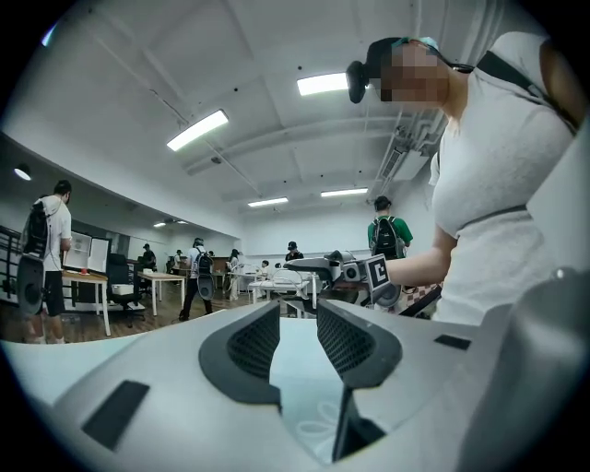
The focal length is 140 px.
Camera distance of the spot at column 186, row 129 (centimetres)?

around 140 cm

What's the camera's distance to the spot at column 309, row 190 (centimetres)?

around 453 cm

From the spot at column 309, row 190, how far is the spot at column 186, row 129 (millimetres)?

around 3716 mm

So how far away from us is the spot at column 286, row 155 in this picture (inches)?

around 123 in

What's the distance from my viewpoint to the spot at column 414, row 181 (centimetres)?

around 312 cm

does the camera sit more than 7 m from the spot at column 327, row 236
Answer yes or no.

no

